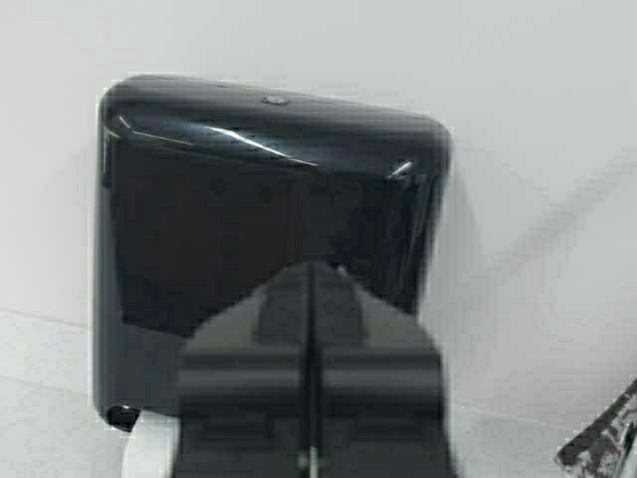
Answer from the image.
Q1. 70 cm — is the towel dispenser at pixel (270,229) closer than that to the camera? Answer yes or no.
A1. Yes

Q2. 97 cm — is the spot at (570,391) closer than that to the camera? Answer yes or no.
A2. Yes

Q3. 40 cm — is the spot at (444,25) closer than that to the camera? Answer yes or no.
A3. No

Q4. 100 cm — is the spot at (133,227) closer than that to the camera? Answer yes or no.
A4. Yes

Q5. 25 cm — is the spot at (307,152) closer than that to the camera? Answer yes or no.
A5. No

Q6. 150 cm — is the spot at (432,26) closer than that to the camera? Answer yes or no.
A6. Yes

